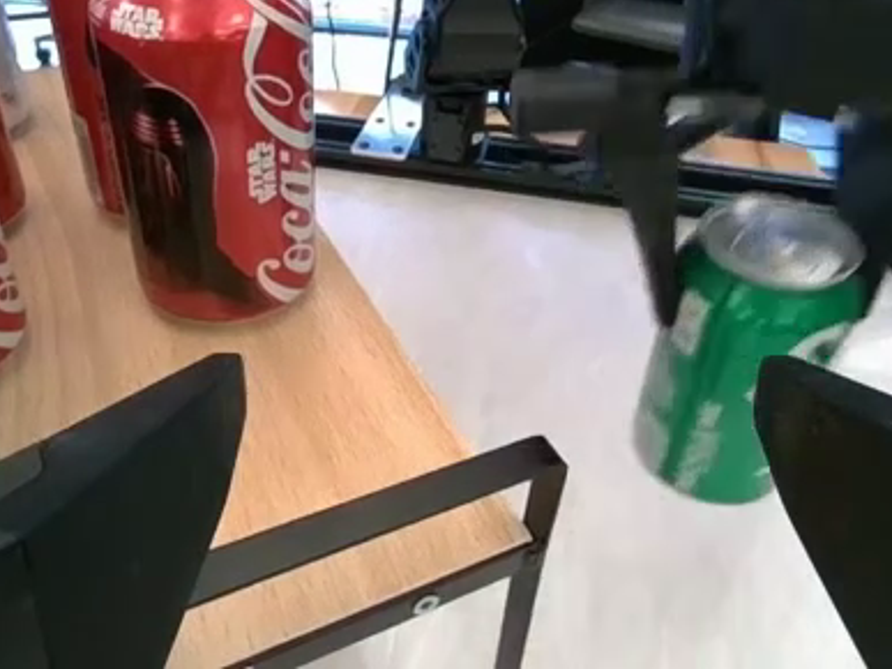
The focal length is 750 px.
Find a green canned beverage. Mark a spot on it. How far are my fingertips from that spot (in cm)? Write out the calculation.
Where the fingertips would meet: pixel (477, 391), depth ≈ 11.0 cm
Green canned beverage: pixel (741, 367), depth ≈ 27.7 cm
Ahead = object depth - fingertip depth = 27.7 - 11.0 = 16.7 cm
Right of the fingertips ≈ 11.4 cm
Down from the fingertips ≈ 2.1 cm
Total distance = sqrt(ahead^2 + right^2 + down^2) = sqrt(16.7^2 + 11.4^2 + 2.1^2) = 20.3 cm
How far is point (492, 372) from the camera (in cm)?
46.7
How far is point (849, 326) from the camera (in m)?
0.263
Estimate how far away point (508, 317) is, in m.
0.513
